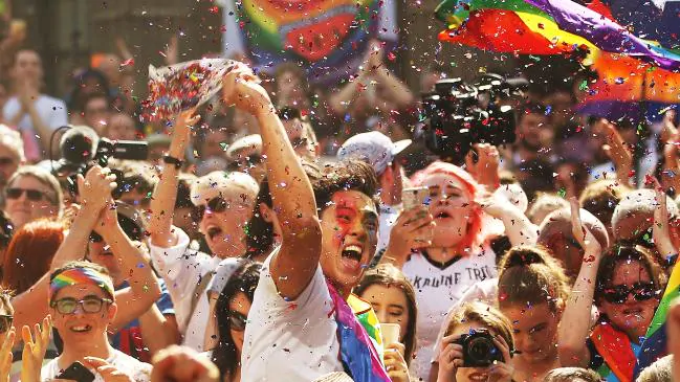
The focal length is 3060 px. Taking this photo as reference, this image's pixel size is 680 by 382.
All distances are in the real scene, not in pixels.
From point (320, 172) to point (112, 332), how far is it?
3059mm

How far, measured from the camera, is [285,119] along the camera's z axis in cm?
1200

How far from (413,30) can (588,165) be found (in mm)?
1252

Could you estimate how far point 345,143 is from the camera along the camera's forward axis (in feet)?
41.4

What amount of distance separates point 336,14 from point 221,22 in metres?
0.96

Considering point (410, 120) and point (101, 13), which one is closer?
point (410, 120)

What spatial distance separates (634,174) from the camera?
516 inches

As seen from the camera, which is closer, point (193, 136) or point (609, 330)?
point (609, 330)

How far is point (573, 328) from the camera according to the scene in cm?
1055

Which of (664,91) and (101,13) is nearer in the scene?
(664,91)

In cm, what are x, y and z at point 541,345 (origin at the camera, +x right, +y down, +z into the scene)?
(68, 53, 1035)

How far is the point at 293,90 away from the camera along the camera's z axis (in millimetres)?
12711

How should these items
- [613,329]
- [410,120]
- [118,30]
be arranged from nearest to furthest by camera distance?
[613,329] → [410,120] → [118,30]

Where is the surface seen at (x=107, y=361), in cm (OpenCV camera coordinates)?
(-79, 58, 1034)

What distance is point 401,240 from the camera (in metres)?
11.8

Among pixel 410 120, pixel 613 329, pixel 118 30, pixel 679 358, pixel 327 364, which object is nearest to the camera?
pixel 679 358

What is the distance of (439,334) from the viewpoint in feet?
36.1

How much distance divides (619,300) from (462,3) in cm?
179

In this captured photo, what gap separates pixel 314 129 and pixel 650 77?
6.79 feet

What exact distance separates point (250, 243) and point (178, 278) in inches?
69.6

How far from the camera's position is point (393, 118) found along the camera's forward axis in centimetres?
1370

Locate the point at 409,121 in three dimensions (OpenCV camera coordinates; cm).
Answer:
(30, -30, 1338)

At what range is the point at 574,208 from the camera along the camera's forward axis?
37.4ft
